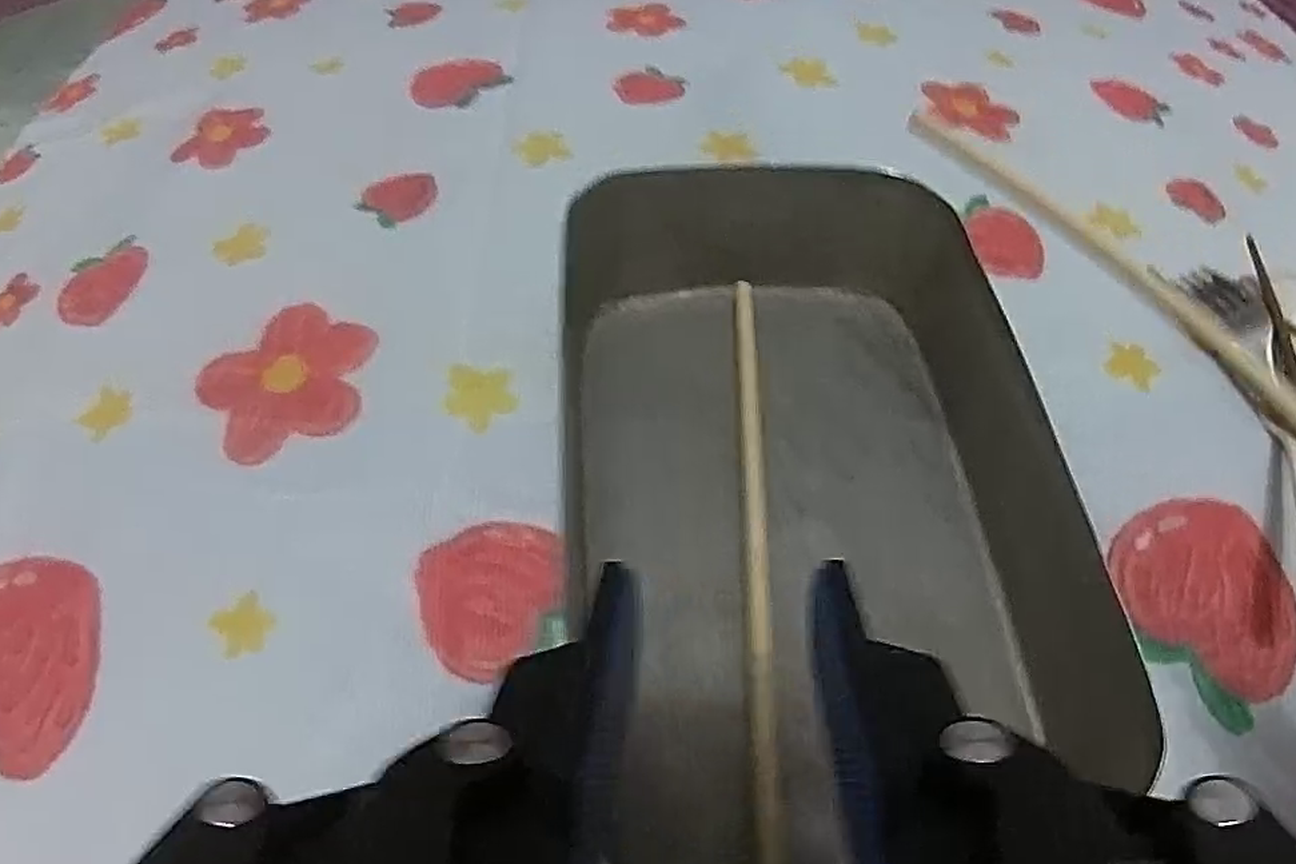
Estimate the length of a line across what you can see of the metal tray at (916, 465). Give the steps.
Physical size ≈ 13.4 cm
Edges: (570, 562), (1071, 483)
Size in pixels = sqrt((1071 - 570)^2 + (562 - 483)^2) = 507 px
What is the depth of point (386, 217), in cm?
31.2
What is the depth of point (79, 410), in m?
0.237
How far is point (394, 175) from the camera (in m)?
0.330
